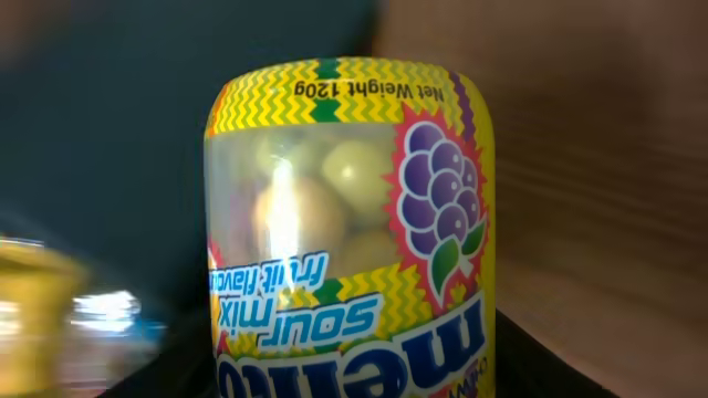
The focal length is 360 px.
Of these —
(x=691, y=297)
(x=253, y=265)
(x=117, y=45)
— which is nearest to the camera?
(x=253, y=265)

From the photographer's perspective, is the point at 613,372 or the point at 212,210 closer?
the point at 212,210

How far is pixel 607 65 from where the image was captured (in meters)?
0.153

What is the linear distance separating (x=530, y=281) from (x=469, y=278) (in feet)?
0.361

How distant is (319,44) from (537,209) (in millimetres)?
127

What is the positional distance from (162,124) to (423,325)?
0.504 feet

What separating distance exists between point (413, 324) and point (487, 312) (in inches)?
0.68

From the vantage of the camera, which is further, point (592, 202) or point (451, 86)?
point (592, 202)

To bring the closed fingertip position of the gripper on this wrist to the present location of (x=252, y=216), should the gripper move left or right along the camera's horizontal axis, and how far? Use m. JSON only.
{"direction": "left", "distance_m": 0.016}

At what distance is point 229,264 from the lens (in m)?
0.063

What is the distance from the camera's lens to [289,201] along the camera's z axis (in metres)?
0.058

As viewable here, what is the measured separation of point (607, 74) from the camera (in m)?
0.153

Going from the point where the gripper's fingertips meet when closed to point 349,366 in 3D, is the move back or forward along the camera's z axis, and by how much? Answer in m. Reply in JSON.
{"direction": "back", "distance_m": 0.039}

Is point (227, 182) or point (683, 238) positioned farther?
point (683, 238)

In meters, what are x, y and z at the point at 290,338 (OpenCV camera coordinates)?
(-0.010, 0.023, 0.057)

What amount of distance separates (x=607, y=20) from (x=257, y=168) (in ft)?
0.573

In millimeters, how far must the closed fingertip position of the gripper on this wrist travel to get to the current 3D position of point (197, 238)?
81

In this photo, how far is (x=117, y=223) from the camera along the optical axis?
14.6 centimetres

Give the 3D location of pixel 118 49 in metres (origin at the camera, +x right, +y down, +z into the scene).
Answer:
(-0.123, -0.079, 0.188)

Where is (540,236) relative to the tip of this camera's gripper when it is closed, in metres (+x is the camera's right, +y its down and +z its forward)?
(0.082, -0.018, 0.060)

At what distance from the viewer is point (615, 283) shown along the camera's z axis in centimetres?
14.5

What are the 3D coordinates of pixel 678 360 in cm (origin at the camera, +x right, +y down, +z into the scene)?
(12.5, 6.3, 13.6)

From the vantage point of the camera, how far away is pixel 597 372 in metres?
0.144

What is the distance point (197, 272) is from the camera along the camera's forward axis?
0.145m

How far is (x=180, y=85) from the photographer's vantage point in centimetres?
17.2

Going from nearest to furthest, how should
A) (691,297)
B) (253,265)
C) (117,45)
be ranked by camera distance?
(253,265), (691,297), (117,45)

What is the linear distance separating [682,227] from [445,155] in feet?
0.460
